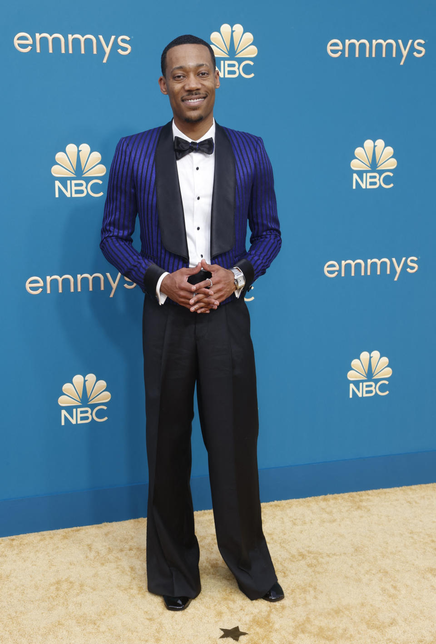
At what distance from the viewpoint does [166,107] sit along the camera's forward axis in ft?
8.14

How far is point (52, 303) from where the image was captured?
251 centimetres

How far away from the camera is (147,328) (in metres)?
2.04

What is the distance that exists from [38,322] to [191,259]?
88 cm

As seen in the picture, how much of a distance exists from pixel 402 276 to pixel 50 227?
5.15 ft

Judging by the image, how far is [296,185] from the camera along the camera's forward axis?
8.66 feet

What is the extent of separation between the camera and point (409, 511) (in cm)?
274

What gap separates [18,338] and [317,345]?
1294mm

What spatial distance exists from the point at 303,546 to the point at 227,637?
0.62 m

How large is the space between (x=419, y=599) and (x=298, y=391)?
1.01 meters

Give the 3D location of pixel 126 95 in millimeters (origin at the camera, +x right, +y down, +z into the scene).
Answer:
(-358, -890, 2434)

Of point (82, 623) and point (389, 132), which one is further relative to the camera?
point (389, 132)

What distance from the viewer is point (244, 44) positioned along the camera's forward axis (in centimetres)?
250

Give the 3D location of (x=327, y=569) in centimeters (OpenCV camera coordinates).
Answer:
(40, 91, 228)

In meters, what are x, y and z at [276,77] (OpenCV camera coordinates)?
(0.24, -1.01, 2.55)

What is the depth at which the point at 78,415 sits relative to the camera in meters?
2.62

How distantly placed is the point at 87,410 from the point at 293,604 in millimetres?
1127

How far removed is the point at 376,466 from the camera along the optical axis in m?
2.94

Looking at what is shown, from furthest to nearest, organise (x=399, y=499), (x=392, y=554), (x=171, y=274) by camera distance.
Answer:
(x=399, y=499) > (x=392, y=554) > (x=171, y=274)

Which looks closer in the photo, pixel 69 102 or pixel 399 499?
pixel 69 102

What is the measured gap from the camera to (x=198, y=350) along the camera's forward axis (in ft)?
6.51

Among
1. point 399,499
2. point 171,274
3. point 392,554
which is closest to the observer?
point 171,274

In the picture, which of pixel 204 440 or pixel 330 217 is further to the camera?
pixel 330 217
